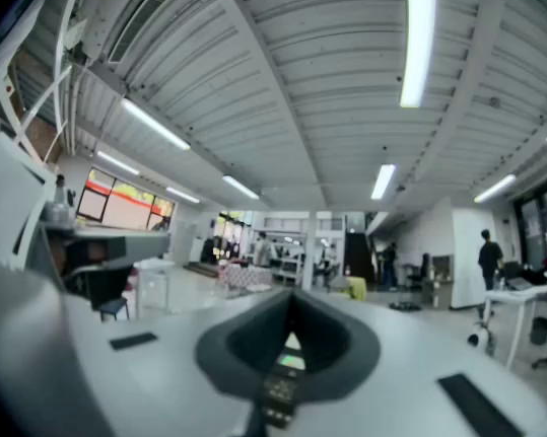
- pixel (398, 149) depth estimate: 187 cm
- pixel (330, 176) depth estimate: 315 cm
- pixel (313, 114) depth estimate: 172 cm
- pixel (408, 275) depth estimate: 356 cm
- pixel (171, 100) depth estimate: 169 cm
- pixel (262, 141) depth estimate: 244 cm
